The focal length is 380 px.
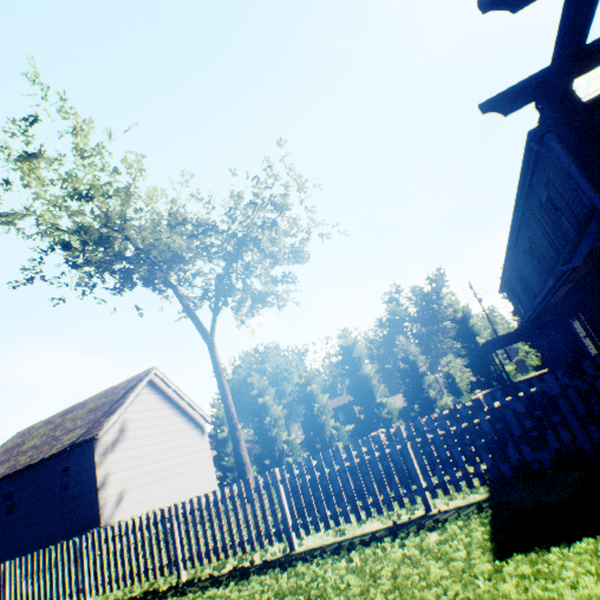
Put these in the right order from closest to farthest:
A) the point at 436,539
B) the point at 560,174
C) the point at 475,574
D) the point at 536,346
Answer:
1. the point at 475,574
2. the point at 436,539
3. the point at 560,174
4. the point at 536,346

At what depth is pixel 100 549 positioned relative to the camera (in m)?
9.21

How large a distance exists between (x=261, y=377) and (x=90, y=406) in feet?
55.9

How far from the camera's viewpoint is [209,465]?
31.4m

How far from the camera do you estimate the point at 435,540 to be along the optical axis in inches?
194

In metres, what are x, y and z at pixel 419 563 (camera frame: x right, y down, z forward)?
(1.34, 2.90, 4.35)

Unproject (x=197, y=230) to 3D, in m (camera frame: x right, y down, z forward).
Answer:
(-6.44, -4.48, 24.07)

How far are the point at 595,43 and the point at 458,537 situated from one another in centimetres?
514

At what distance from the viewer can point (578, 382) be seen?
5.89 m

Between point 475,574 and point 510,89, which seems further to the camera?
point 475,574

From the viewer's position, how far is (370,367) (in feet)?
120

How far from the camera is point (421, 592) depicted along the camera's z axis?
370cm

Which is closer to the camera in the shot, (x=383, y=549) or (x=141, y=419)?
(x=383, y=549)

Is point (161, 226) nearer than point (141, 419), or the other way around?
point (161, 226)

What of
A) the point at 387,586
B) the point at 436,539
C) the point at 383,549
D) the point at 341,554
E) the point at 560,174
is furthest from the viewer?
the point at 560,174

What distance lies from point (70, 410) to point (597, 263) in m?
35.5

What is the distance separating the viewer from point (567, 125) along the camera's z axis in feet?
6.88

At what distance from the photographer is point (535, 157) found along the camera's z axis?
34.5 ft

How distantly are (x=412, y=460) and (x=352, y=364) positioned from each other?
3089 centimetres

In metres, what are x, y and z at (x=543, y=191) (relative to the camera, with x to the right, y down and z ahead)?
(7.75, -3.45, 11.41)

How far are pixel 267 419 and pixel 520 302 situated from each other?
2660 cm

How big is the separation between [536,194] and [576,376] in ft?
28.1

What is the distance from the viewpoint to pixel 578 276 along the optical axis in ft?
39.1
